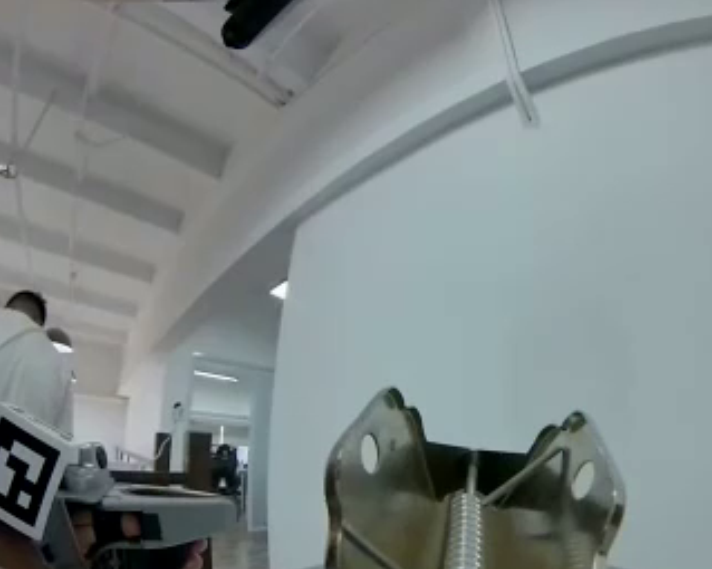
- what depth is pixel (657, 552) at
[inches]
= 9.5
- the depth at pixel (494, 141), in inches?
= 33.6
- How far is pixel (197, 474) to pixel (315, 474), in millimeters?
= 1507
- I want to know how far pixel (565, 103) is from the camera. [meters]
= 0.728
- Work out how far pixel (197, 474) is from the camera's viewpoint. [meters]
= 1.938
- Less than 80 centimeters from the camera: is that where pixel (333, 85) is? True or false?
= false
